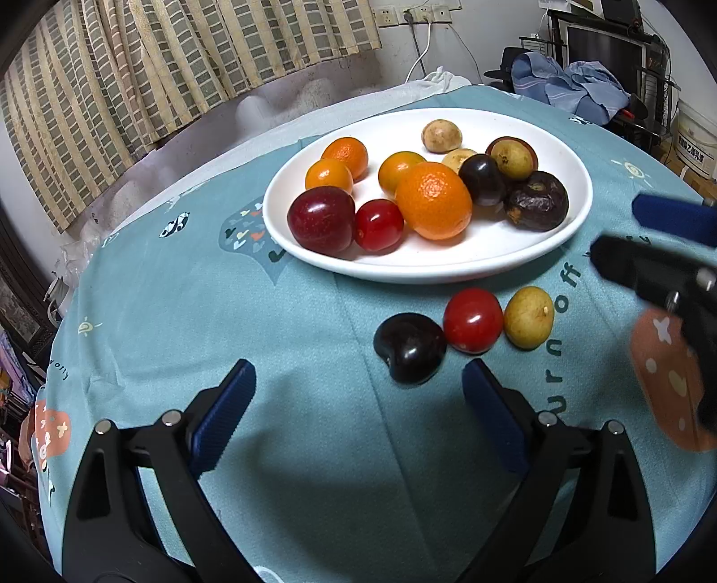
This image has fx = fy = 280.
Find the distance between the white plate near (578, 211) and the camera. In cm, please.
Approximately 11.6 cm.

which is deeper the dark cherry near (409, 346) or the teal printed cloth near (224, 314)
The teal printed cloth is the farther one.

What is the depth value of the yellow-green fruit near (529, 317) (cm)?
Approximately 10.3 cm.

